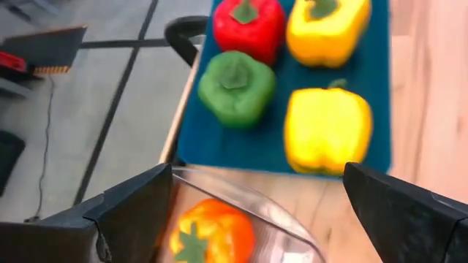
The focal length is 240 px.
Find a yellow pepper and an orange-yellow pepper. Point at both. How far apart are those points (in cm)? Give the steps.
Yellow pepper: at (329, 115), depth ≈ 19.0 cm
Orange-yellow pepper: at (221, 242), depth ≈ 19.5 cm
Difference across the image ≈ 13.5 cm
Depth difference = 19.5 - 19.0 = 0.5 cm
Straight-line distance = √(difference across the image² + depth difference²) = √(13.5² + 0.5²) = 13.5 cm
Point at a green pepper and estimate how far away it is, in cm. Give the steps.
Pixel: (236, 85)
Edge pixels: (204, 73), (265, 106)
Size in pixels = √((265 - 204)² + (106 - 73)²) = 69 px
Actual size ≈ 6.8 cm
Depth = focal length × actual size / size in pixels = 240 × 6.8 / 69 = 23.7 cm
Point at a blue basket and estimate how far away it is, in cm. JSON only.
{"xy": [215, 145], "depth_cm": 27.4}
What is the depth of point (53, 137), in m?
1.850
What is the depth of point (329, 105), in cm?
19.2
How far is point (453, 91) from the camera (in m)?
0.220
